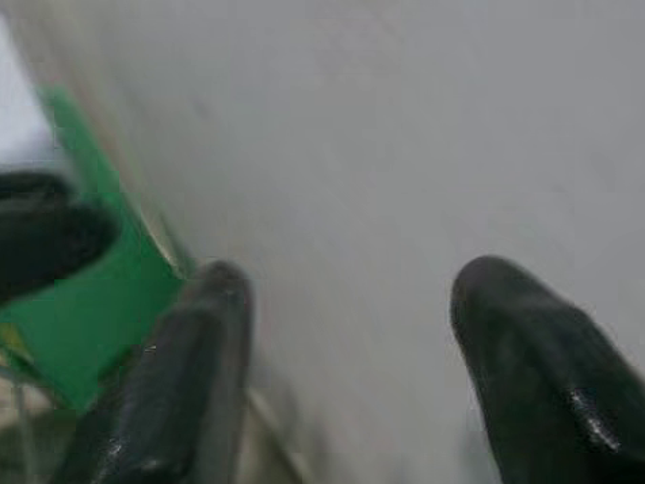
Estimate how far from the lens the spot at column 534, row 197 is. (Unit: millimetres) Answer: 151
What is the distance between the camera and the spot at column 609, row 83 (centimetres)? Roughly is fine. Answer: 12
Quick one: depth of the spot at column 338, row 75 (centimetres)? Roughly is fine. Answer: 22
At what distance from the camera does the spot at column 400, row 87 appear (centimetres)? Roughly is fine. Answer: 19
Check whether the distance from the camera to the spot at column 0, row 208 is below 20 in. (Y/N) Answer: Y
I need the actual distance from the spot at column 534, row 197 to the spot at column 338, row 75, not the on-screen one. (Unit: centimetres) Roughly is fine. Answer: 10
